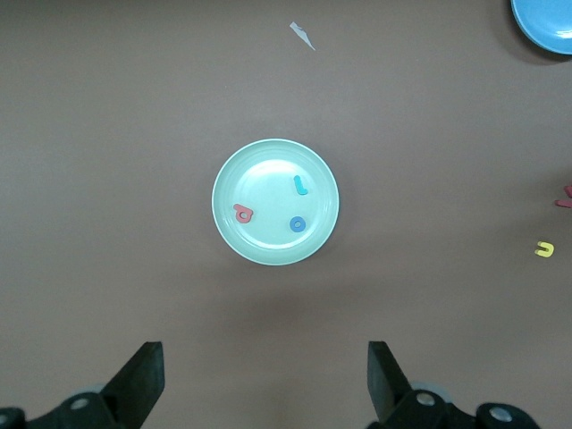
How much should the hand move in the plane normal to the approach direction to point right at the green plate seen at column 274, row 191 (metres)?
left by 0.013; up by 0.070
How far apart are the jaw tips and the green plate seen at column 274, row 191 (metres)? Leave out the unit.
0.405
